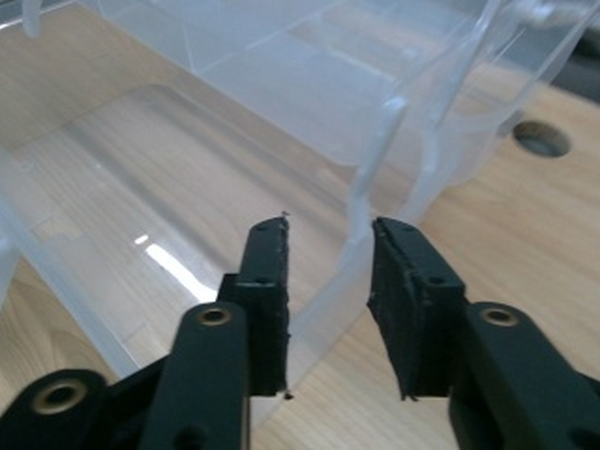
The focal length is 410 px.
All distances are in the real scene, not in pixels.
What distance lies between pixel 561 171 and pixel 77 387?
1.247 ft

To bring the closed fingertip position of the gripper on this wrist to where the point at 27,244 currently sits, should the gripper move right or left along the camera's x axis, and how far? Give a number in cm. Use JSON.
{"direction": "left", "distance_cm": 12.3}

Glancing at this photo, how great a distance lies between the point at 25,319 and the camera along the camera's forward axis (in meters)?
0.248

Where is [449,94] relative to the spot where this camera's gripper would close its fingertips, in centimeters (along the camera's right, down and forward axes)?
(6.1, -6.9, 7.6)

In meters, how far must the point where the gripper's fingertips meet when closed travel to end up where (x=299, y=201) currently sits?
0.202

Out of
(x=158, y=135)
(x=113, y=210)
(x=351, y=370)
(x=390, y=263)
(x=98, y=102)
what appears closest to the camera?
(x=390, y=263)

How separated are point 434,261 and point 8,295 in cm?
28.0

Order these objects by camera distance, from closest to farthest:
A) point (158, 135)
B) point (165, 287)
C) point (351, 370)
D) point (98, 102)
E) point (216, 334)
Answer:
1. point (216, 334)
2. point (351, 370)
3. point (165, 287)
4. point (158, 135)
5. point (98, 102)

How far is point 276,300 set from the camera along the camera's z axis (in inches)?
3.05

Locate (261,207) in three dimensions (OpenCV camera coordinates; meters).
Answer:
(-0.029, -0.013, 0.308)

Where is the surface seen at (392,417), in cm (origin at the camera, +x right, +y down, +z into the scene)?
(5.0, 10.4, 21.9)

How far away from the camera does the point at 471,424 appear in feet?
0.221

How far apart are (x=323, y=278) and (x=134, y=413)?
211mm

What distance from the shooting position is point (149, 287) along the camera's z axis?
264 mm

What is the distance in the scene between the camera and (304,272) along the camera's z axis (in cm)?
27.4

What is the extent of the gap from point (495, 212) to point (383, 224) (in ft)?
0.765

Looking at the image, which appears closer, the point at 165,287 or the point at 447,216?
the point at 165,287

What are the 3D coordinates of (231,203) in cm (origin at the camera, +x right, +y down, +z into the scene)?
(-5.2, -1.6, 30.9)

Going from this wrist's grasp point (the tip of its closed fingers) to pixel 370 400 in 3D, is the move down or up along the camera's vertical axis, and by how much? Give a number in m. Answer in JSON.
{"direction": "down", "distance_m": 0.088}

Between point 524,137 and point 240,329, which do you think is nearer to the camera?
point 240,329

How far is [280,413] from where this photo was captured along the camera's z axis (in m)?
0.219

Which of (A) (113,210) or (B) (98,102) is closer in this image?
(A) (113,210)

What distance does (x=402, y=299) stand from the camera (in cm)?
8.4

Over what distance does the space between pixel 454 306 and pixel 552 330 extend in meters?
0.223

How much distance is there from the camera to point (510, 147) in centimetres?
35.6

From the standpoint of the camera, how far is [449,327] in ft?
0.251

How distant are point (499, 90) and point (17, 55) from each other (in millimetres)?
508
